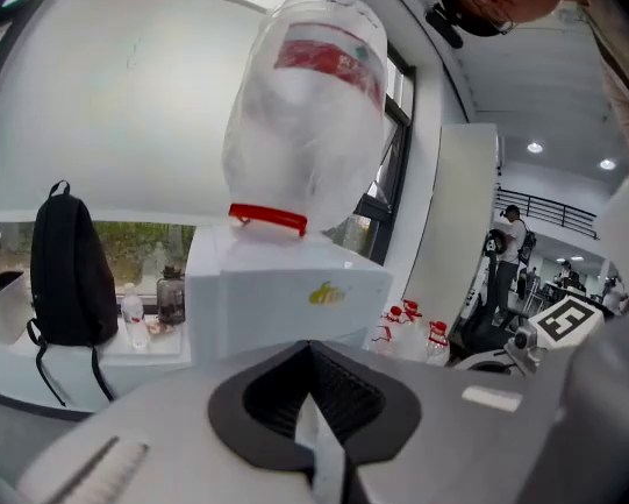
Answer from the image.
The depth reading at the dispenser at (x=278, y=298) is 16.7 centimetres.
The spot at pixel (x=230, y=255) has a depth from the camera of 17.0 centimetres.
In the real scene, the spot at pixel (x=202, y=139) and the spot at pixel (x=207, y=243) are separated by 70.0 centimetres, point to point.
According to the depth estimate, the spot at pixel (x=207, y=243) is 19.4 centimetres from the camera.
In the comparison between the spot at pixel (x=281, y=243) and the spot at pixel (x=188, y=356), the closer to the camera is the spot at pixel (x=281, y=243).
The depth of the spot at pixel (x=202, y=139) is 59.2 centimetres.
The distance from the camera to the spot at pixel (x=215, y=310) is 13.7 centimetres.
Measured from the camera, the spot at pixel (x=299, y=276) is 17.4 centimetres away.
